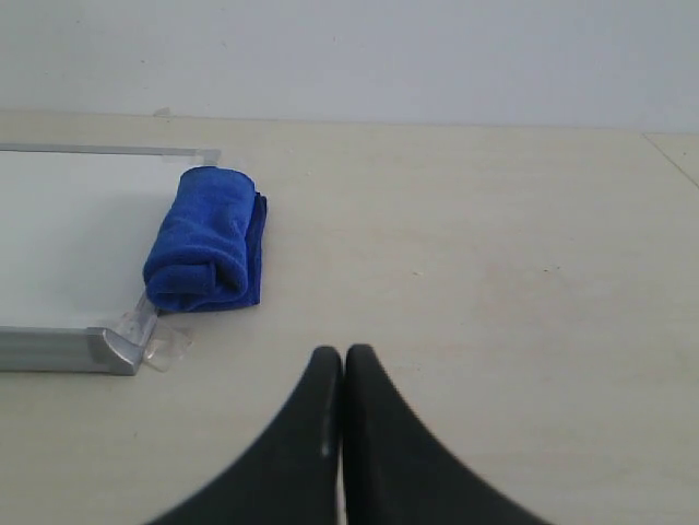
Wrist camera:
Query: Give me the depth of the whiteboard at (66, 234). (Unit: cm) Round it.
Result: Depth: 46 centimetres.
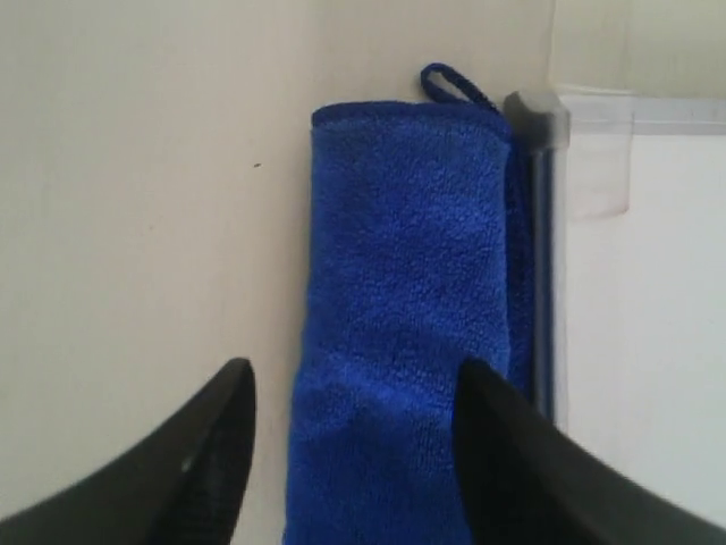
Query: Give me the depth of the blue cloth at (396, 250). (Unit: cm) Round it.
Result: Depth: 17 centimetres.
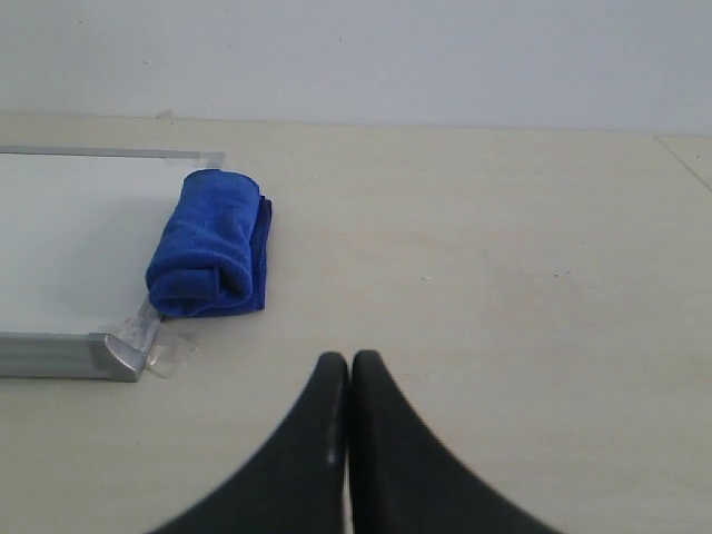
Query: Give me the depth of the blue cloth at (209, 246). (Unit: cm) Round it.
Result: Depth: 38 centimetres.
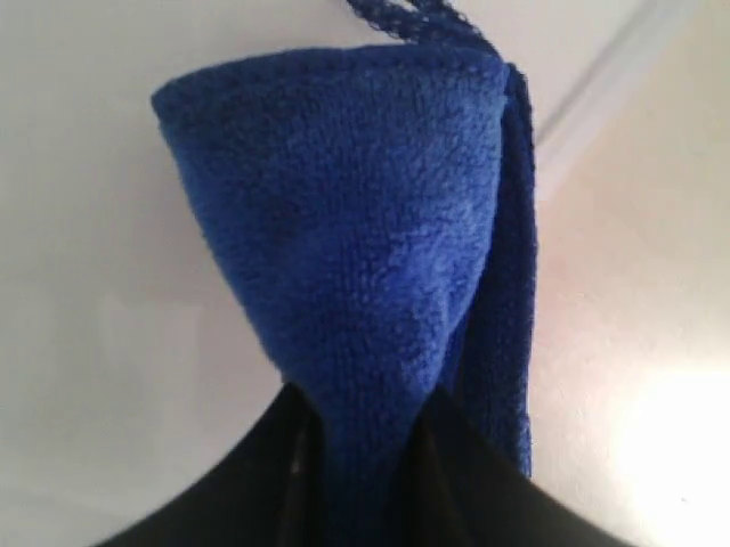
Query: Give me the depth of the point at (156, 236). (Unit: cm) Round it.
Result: Depth: 13 centimetres.
